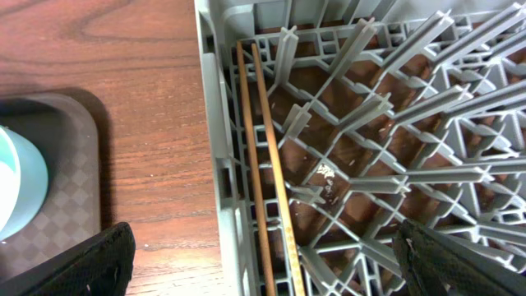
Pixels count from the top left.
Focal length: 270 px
Question: left/right distance from the fingertips to the light blue bowl seen at 22,164
Measure in cm. Number only. Positive means right.
Answer: -18.5

Question: How far does the hand have to reach forward to get level with the light blue bowl seen at 22,164 in cm? Number only.
Answer: 10.7

